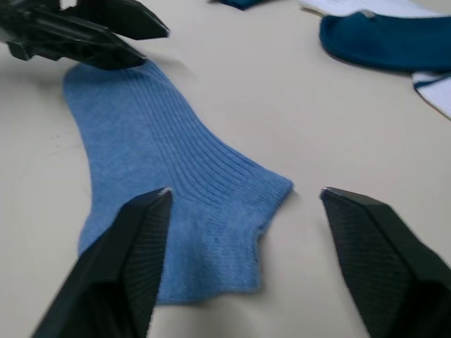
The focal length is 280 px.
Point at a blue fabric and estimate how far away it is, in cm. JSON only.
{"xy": [148, 144], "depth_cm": 17.2}
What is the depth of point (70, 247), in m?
0.126
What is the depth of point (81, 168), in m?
0.159
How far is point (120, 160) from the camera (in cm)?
16.3
